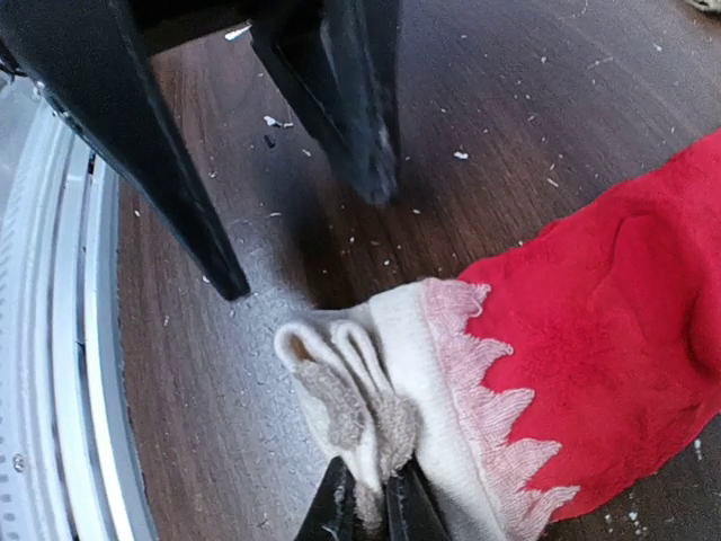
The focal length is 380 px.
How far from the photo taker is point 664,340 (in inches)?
3.21

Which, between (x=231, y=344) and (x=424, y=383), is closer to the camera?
(x=424, y=383)

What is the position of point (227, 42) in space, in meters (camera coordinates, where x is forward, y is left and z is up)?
(0.202, 0.087, 0.142)

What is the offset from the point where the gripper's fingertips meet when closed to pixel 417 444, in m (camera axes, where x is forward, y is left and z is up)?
(-0.010, -0.010, 0.014)

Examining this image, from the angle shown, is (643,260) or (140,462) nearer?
(643,260)

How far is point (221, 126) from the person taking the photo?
0.548 feet

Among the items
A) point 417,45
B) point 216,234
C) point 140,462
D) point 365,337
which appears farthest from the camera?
point 417,45

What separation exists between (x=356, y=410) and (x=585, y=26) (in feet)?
0.654

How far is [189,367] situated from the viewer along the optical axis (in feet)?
0.405

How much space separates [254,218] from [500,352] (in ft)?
0.326

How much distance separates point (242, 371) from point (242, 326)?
15 mm

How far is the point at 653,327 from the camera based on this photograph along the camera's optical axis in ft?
0.275

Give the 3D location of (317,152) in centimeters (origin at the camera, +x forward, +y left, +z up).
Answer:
(14.5, 1.9, 4.5)

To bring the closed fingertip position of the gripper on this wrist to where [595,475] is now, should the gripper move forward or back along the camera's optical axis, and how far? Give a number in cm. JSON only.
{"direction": "back", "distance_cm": 1.8}

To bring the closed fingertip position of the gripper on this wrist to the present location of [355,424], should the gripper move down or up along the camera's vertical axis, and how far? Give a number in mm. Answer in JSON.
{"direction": "up", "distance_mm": 21}

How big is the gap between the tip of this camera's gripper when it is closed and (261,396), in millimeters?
43

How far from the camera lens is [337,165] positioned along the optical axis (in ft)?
0.361

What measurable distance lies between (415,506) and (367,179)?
0.259 ft

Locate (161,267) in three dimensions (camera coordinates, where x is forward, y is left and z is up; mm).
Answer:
(144, 84, 0)

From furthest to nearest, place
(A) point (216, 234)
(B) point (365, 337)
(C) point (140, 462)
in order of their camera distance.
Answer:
(C) point (140, 462), (B) point (365, 337), (A) point (216, 234)

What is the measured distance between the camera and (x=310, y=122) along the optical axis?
0.110 metres

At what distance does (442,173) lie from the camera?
129 millimetres

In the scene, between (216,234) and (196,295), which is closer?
(216,234)

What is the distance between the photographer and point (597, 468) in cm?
7.5

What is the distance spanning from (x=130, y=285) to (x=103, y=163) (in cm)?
9.8

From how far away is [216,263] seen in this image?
0.071m

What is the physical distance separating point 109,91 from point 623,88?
177mm
